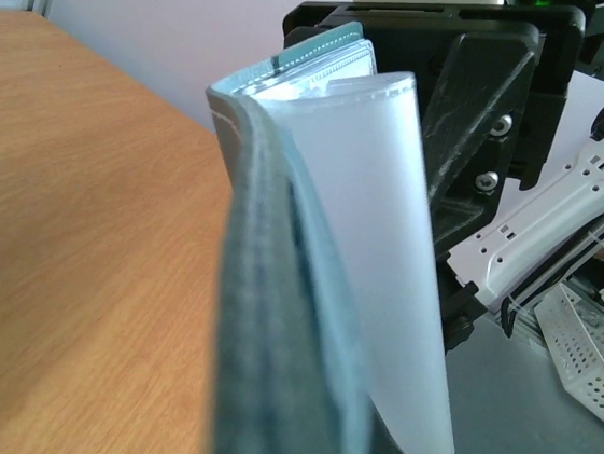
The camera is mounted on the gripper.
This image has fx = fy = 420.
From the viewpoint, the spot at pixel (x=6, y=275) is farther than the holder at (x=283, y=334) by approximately 274 mm.
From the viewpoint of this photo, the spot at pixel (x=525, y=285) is 762 mm away.
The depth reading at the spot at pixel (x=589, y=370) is 671 mm.
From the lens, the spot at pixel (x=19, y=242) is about 376 mm away.
